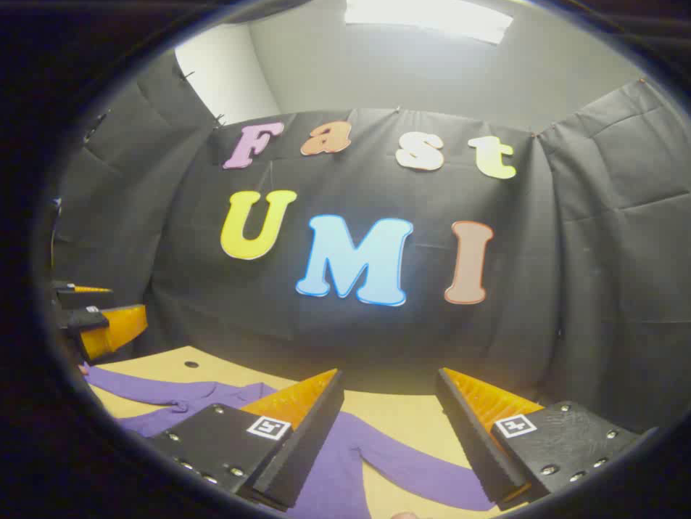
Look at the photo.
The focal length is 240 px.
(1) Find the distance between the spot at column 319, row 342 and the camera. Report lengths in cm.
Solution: 70.7
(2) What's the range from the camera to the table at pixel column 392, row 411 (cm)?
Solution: 51.4
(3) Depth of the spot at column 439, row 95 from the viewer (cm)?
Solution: 116.7
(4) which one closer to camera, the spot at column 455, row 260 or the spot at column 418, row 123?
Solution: spot at column 455, row 260
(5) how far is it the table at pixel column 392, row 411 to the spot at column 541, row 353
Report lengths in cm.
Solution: 55.1
